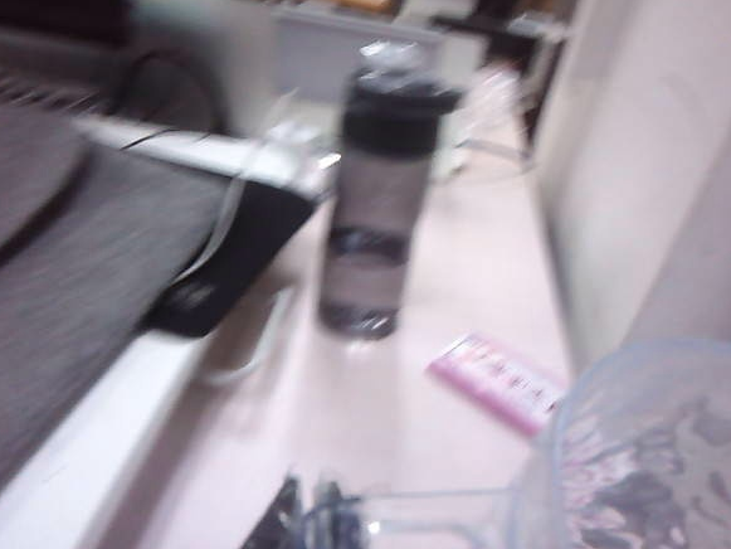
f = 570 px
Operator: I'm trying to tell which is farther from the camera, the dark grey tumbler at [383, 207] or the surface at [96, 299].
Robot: dark grey tumbler at [383, 207]
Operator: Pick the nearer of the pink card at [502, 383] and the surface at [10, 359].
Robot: surface at [10, 359]
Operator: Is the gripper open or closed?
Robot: It's not clear from this view.
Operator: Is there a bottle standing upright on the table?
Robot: Yes, there is.
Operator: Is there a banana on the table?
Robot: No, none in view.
